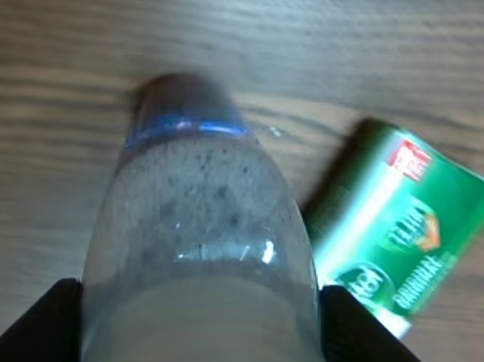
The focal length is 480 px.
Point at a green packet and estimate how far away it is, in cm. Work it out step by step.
Location: (401, 212)
Opposite edges: (330, 179), (454, 264)
Span in the image = sqrt((454 - 330)**2 + (264 - 179)**2) = 150 px
Actual span ~ 5.6 cm
Distance from the camera = focal length * actual span / span in the image = 480 * 5.6 / 150 = 17.9 cm
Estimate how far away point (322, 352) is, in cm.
8.7
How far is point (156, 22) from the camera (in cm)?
17.4
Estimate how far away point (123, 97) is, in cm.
18.1
